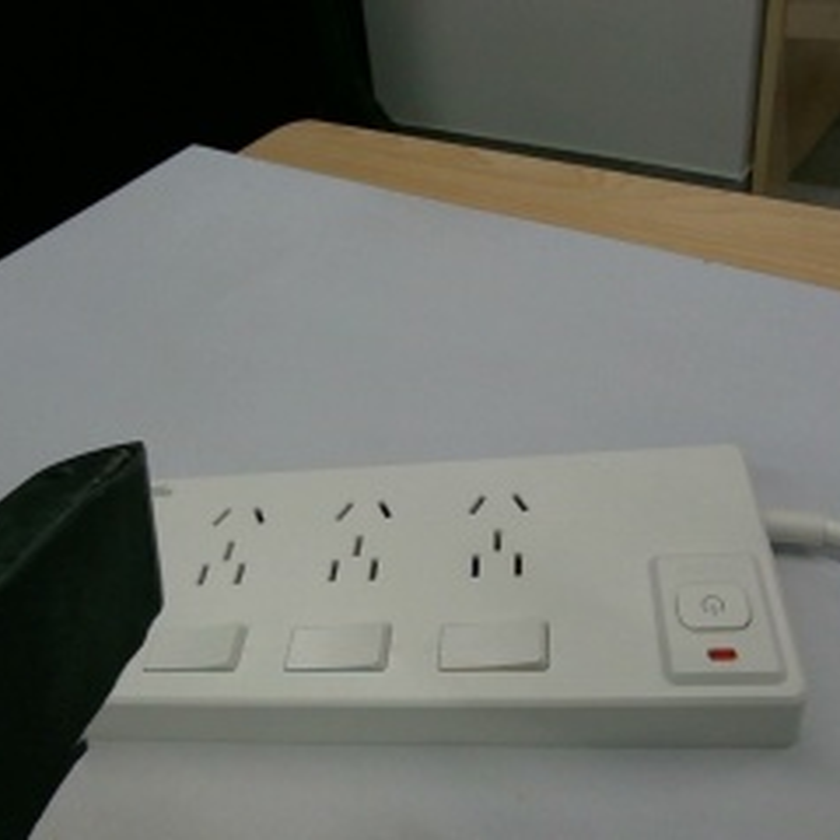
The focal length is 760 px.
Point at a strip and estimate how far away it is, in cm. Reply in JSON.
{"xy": [467, 607], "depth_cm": 21.5}
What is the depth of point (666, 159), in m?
1.428
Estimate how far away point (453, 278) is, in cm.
37.9
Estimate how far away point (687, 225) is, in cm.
40.9
